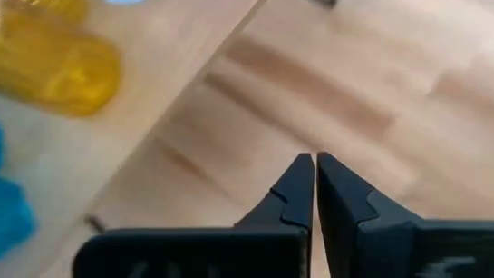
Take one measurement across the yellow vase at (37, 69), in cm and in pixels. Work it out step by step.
Real size ≈ 5.4 cm
Endpoints: (23, 100), (60, 21)
Size in the image = √((60 − 23)² + (100 − 21)²) = 87 px
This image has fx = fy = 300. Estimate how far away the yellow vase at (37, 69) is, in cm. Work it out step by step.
Distance = focal length × real size ÷ size in the image = 300 × 5.4 ÷ 87 = 18.6 cm
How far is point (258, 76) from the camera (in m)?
0.372
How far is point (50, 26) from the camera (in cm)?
17.8
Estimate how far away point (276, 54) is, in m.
0.375
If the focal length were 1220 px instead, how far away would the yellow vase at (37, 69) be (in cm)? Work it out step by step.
Distance = focal length × real size ÷ size in the image = 1220 × 5.4 ÷ 87 = 75.7 cm
